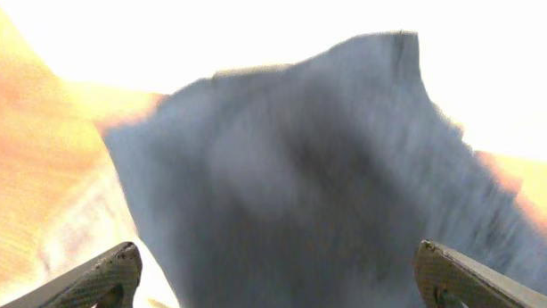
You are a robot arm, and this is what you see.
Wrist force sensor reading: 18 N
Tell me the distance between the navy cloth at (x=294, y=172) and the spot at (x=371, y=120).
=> roughly 8 centimetres
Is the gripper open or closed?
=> Open
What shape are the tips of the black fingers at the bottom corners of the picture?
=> Rounded
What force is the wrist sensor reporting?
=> The wrist sensor is reporting a force of 18 N.
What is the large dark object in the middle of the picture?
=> It is a piece of dark, bluish-grey cloth.
